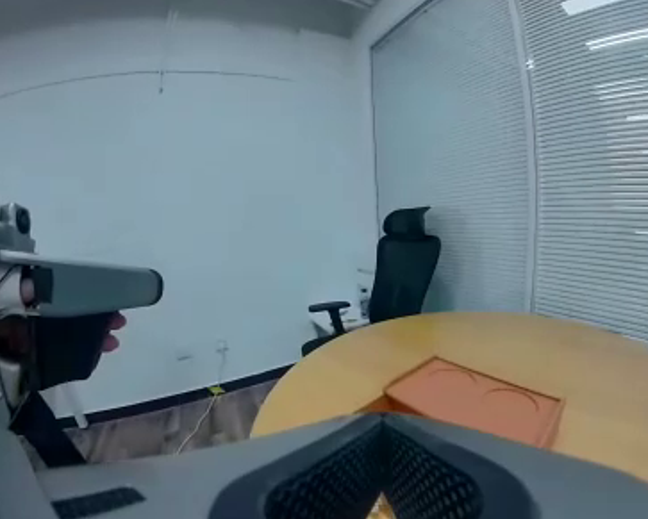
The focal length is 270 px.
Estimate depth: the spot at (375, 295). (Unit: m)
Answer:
1.57 metres, roughly.
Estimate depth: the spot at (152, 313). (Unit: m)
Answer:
1.67 metres, roughly.
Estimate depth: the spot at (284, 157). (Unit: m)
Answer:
1.86 metres, roughly.
